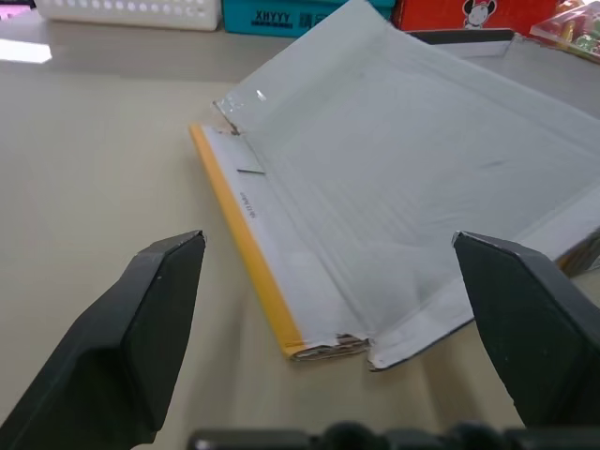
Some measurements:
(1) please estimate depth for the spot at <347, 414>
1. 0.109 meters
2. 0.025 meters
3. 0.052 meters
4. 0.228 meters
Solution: 1
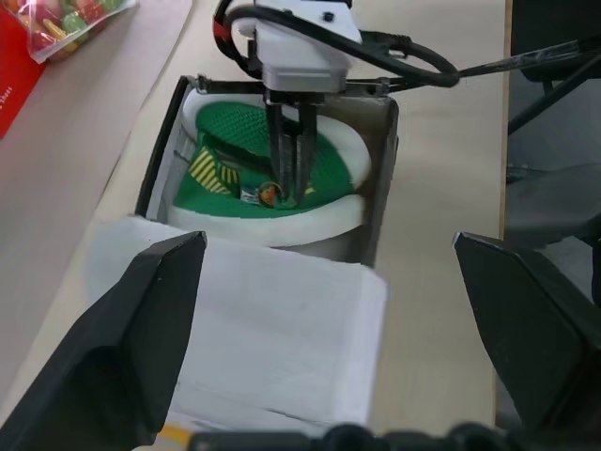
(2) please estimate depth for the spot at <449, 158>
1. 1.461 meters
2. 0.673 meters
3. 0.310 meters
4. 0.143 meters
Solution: 3
